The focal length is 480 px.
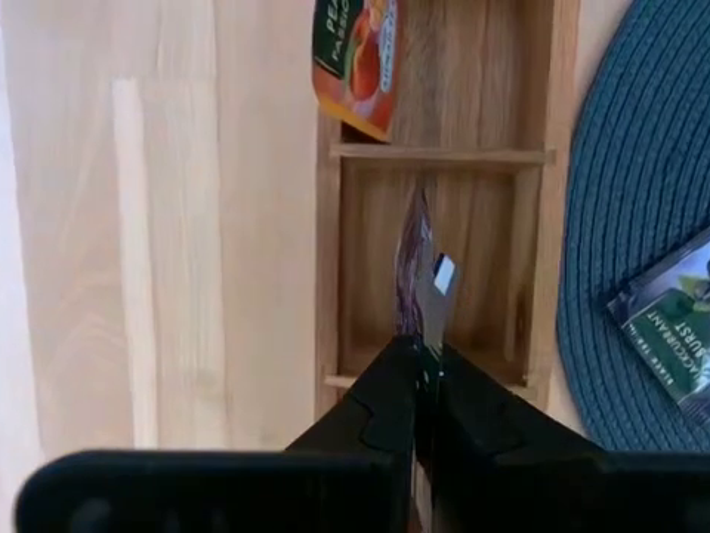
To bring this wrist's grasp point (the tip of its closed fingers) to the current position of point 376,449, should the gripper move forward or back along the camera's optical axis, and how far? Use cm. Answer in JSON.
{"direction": "back", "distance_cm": 5.1}

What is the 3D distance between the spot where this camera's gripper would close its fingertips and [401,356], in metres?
0.020

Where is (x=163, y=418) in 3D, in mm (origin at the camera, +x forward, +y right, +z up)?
(227, -90, -71)

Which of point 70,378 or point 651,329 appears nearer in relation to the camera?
point 651,329

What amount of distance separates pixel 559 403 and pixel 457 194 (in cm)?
10.1

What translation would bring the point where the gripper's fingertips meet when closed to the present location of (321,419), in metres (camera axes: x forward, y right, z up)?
(-0.043, -0.019, -0.001)

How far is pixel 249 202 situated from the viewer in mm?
211

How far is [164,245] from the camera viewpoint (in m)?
0.218

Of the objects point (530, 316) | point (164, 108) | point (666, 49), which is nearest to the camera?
point (530, 316)

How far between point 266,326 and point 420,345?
0.434ft

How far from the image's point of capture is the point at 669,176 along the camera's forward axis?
0.617 feet

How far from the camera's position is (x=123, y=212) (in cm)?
21.8

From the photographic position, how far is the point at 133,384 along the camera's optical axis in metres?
0.227

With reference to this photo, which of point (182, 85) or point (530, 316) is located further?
point (182, 85)

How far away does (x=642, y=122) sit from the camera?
0.187 metres

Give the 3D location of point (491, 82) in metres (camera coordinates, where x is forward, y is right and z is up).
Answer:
(0.188, 0.054, 0.073)

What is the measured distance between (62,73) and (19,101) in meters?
0.024

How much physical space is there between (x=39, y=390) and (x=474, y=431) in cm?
24.1

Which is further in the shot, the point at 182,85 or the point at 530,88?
the point at 182,85

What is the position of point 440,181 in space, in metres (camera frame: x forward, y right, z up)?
(0.193, 0.035, 0.034)

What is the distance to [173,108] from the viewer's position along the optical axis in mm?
211

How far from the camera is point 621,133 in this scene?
188 mm

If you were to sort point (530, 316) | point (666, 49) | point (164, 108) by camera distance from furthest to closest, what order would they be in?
point (164, 108), point (666, 49), point (530, 316)

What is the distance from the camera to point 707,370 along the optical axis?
19.1cm

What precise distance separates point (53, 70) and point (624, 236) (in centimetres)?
25.6

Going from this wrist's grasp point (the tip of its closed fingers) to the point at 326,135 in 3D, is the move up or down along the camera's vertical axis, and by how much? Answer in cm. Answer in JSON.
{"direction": "up", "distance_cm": 6.3}

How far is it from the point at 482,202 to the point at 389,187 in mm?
38
